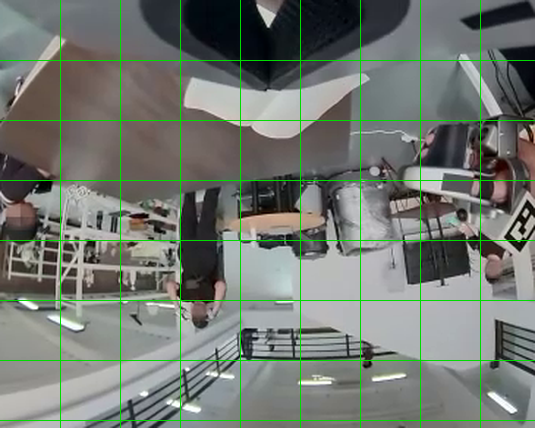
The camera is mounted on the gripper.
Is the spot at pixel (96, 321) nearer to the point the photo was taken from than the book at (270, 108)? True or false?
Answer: false
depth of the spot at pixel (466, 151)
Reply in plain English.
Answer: The depth at the spot at pixel (466, 151) is 0.20 metres.
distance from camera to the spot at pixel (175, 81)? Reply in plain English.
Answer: The camera sees the spot at pixel (175, 81) at a depth of 0.41 metres.
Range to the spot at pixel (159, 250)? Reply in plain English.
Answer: Along the camera's viewing axis, the spot at pixel (159, 250) is 3.45 metres out.
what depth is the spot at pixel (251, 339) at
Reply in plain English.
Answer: From the lens, the spot at pixel (251, 339) is about 5.98 metres away.
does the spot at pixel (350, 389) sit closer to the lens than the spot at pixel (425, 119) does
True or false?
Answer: false
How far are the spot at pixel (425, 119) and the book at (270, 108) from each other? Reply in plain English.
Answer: Straight-line distance, the spot at pixel (425, 119) to the book at (270, 108): 2.02 metres.
